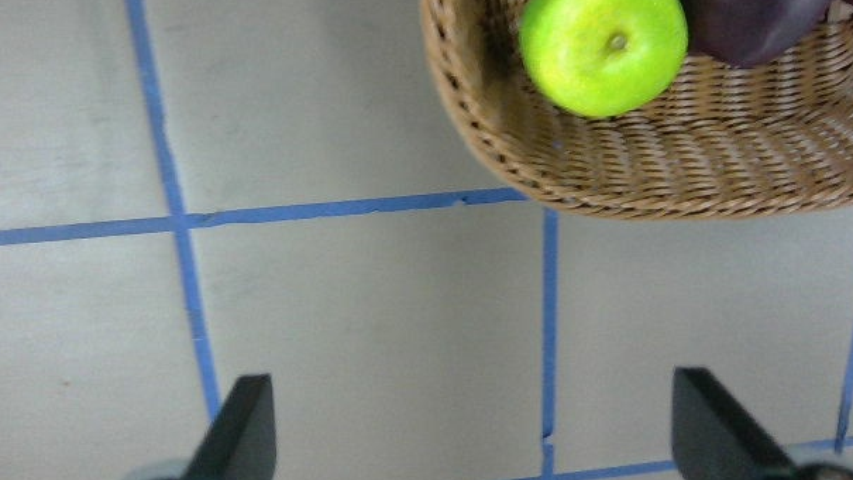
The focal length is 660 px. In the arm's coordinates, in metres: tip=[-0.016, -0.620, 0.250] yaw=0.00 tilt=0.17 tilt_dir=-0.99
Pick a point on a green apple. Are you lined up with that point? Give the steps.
Green apple: pixel (605, 34)
Going straight down, the gripper lands at: (401, 142)
Offset right in the picture ≈ 0.096 m
Offset up in the picture ≈ 0.069 m
Picture right, in the arm's axes = (cos(yaw), sin(yaw)) = (cos(0.00), sin(0.00)) = (1.000, 0.000)
Picture up, in the arm's axes = (-sin(yaw), cos(yaw)) = (0.000, 1.000)
Move = offset right · picture right + offset up · picture up = 0.096 · (1.000, 0.000) + 0.069 · (0.000, 1.000) = (0.096, 0.069) m
Target = tip + move = (-0.016, -0.620) + (0.096, 0.069) = (0.080, -0.551) m
Length of the move = √(0.096² + 0.069²) = 0.118 m
Lined up (within 0.02 m)? 0.118 ≥ 0.02, so no
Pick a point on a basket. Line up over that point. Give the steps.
Basket: pixel (460, 79)
Going straight down, the gripper lands at: (401, 142)
Offset right in the picture ≈ 0.026 m
Offset up in the picture ≈ 0.049 m
Picture right, in the arm's axes = (cos(yaw), sin(yaw)) = (cos(0.00), sin(0.00)) = (1.000, 0.000)
Picture up, in the arm's axes = (-sin(yaw), cos(yaw)) = (0.000, 1.000)
Move = offset right · picture right + offset up · picture up = 0.026 · (1.000, 0.000) + 0.049 · (0.000, 1.000) = (0.026, 0.049) m
Target = tip + move = (-0.016, -0.620) + (0.026, 0.049) = (0.010, -0.571) m
Length of the move = √(0.026² + 0.049²) = 0.055 m
Lined up before moving (within 0.02 m)? 0.055 ≥ 0.02, so no
